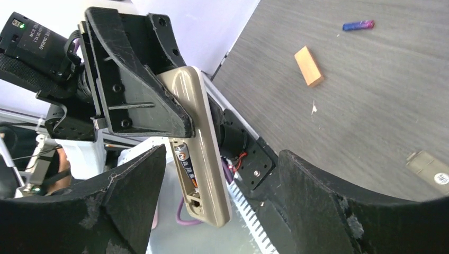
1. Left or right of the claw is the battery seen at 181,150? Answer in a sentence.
For alignment with the battery seen at 181,150, the direction of travel is left.
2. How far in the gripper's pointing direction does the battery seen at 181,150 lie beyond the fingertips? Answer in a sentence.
Looking down the gripper's axis, the fingertips are behind the battery seen at 181,150 by 1.6 centimeters.
